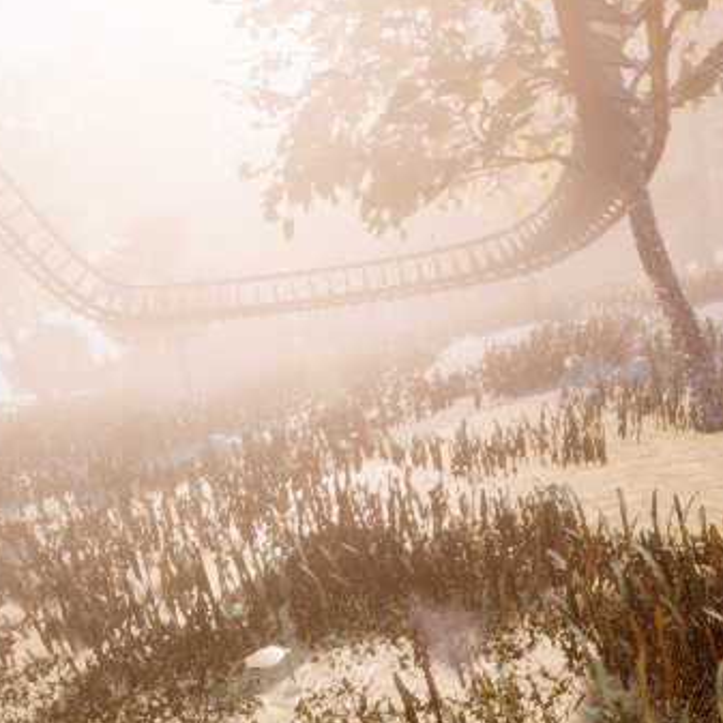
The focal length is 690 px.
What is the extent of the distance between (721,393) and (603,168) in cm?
643

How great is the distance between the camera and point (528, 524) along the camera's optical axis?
1268 centimetres

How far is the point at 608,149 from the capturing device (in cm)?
1661

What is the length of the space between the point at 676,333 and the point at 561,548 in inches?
307

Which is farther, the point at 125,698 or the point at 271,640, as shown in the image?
the point at 271,640

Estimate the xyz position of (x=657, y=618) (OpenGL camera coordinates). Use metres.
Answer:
(3.02, -2.62, -6.53)

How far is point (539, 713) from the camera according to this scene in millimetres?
7122

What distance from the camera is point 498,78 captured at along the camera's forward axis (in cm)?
1362

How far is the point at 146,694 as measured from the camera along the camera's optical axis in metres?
9.33

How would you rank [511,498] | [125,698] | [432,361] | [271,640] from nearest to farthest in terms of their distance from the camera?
[125,698] → [271,640] → [511,498] → [432,361]

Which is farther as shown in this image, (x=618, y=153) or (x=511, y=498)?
(x=618, y=153)

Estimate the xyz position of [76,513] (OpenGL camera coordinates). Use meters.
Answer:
(-8.25, -4.52, -19.62)

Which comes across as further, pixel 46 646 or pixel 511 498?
pixel 511 498

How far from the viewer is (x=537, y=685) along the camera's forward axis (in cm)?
749

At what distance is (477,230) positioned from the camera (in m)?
77.5

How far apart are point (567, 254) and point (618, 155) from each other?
39.2 ft

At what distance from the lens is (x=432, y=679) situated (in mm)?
7730

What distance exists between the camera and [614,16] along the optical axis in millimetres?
12325

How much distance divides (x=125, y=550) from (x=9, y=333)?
43.3 meters

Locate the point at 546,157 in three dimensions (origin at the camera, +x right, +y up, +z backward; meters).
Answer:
(4.16, 4.36, -16.42)

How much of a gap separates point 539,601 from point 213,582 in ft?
22.0

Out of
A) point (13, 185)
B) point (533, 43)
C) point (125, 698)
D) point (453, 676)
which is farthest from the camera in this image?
point (13, 185)

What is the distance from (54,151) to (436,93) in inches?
2320
